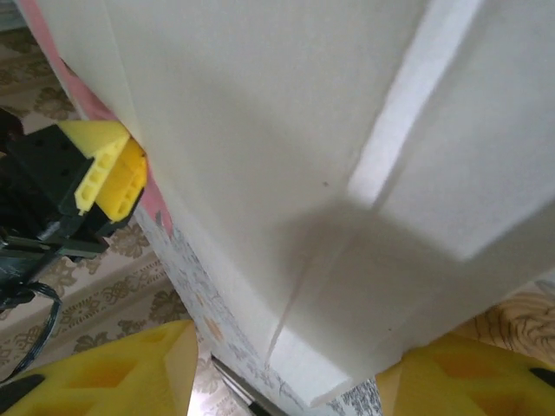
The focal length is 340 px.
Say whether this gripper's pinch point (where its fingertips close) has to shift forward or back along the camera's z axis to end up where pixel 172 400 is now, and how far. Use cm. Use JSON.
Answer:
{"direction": "back", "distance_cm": 1.8}

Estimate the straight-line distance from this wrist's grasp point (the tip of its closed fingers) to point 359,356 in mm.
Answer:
22

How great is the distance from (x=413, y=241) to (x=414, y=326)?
2.2 cm

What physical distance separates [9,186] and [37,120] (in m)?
0.49

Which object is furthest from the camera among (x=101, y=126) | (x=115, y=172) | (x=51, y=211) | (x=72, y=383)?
(x=115, y=172)

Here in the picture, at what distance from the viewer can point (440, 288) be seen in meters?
0.06

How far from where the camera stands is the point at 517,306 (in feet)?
0.21

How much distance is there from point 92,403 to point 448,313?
0.07m

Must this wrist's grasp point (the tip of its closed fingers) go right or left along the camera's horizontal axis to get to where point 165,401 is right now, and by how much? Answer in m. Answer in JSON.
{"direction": "left", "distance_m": 0.025}

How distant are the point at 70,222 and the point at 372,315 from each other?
0.21 meters

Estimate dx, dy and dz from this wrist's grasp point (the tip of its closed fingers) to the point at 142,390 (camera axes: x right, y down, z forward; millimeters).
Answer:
(-26, -3, -33)

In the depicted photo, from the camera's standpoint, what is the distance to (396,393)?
76 millimetres

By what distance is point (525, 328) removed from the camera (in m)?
0.07

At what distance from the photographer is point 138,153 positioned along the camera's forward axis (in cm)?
25.2

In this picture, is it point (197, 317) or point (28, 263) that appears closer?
point (28, 263)

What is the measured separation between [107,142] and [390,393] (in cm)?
21.9

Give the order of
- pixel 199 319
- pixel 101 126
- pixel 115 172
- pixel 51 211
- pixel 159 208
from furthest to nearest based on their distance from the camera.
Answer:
pixel 199 319 → pixel 159 208 → pixel 115 172 → pixel 101 126 → pixel 51 211

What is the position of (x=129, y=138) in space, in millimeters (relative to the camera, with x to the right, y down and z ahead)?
(-109, -50, 244)

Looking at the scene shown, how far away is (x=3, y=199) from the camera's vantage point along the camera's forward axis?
0.20 metres

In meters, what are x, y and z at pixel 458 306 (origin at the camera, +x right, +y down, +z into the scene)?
(0.032, 0.018, 0.061)

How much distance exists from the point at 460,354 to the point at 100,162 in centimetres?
22.8

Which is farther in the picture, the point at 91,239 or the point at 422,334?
the point at 91,239

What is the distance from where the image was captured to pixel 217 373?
623 mm

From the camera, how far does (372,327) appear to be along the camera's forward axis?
3.27 inches

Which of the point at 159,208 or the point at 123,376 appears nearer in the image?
the point at 123,376

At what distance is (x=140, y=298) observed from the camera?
59.6 cm

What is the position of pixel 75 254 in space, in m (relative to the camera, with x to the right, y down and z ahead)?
(-0.149, 0.034, 0.243)
